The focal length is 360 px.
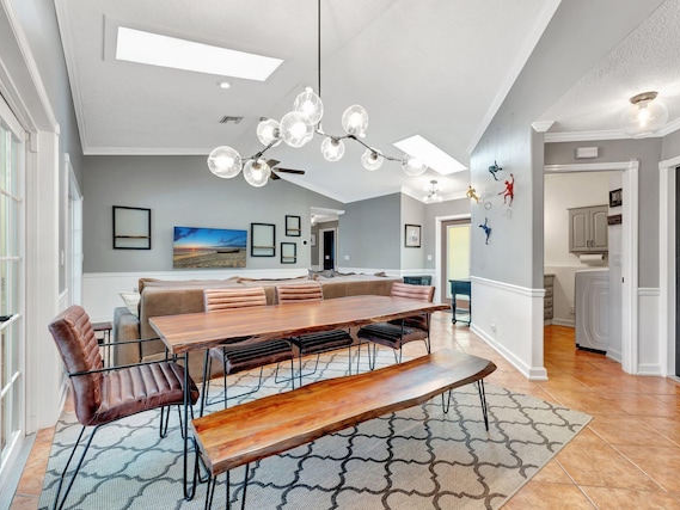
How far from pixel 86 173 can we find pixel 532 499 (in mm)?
6943

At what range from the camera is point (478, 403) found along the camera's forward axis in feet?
8.65

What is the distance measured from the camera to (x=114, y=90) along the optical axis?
3.75 metres

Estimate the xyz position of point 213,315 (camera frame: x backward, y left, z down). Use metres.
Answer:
(-2.32, 0.82, 0.39)

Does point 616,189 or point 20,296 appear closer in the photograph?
point 20,296

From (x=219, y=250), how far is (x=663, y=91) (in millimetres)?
6531

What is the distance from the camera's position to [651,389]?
2905 millimetres

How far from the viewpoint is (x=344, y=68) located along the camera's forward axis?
3.71 meters

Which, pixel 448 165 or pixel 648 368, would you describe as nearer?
pixel 648 368

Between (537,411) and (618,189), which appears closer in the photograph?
(537,411)

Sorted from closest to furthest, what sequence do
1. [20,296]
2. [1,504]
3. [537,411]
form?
[1,504]
[20,296]
[537,411]

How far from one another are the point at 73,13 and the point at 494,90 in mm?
3716

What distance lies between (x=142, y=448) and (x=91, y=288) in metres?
4.89

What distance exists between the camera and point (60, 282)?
8.34ft

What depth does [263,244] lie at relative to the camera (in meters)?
7.53

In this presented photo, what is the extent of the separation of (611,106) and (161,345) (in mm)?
4082

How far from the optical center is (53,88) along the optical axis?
226 centimetres

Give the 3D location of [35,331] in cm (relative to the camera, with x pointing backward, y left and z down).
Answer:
(-218, 184, 46)

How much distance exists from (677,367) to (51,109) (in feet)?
16.7

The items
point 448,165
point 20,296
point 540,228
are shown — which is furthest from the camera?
point 448,165

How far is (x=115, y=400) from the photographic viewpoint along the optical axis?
5.20 feet

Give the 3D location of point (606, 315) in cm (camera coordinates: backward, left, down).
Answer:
(-390, -291, 67)

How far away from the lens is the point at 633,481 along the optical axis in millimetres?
1742
